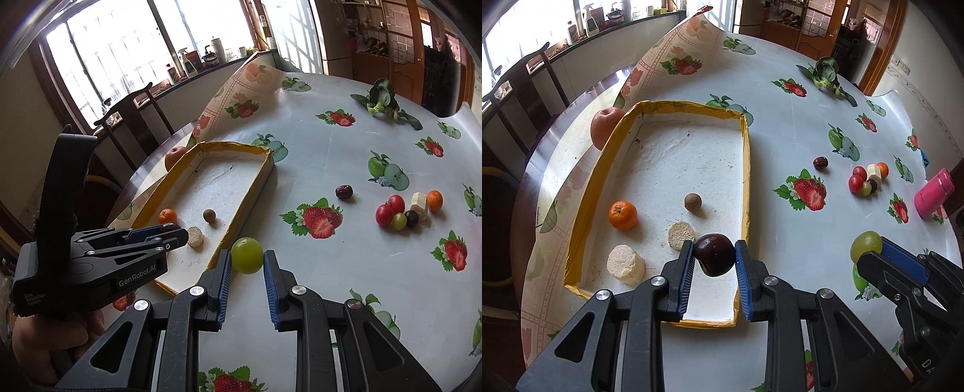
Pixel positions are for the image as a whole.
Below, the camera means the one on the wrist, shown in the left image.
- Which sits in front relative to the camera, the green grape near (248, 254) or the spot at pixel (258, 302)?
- The green grape near (248, 254).
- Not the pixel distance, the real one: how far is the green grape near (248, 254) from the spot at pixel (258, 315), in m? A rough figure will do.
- ~0.13m.
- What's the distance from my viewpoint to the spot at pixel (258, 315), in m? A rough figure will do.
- ~0.20m.
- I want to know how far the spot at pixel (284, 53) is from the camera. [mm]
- ~1256mm.
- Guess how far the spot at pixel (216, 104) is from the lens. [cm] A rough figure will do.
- ~45cm.
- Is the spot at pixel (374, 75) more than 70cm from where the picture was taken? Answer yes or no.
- Yes.
